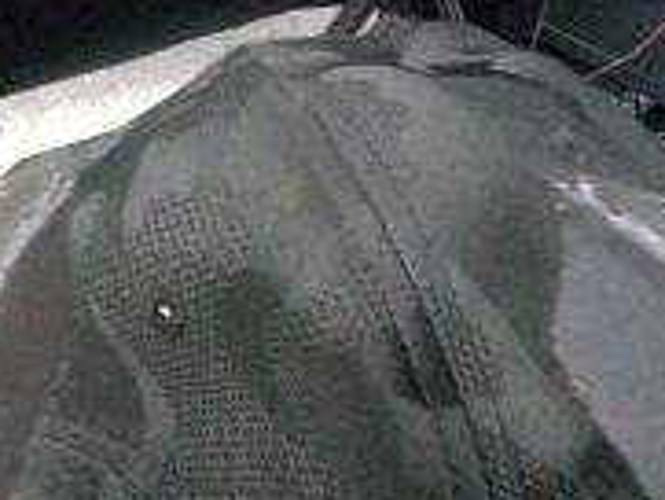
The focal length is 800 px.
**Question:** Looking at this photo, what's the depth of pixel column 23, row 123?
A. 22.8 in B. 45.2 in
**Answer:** B.

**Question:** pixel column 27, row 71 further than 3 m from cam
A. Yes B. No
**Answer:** B.

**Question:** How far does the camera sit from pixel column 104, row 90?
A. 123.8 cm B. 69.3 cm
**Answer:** A.

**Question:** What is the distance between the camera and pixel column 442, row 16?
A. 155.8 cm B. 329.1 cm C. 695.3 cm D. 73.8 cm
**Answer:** A.

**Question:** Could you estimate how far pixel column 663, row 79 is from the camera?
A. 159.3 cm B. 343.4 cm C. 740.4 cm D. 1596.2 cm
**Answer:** A.

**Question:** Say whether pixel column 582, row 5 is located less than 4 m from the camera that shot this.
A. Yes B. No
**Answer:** A.

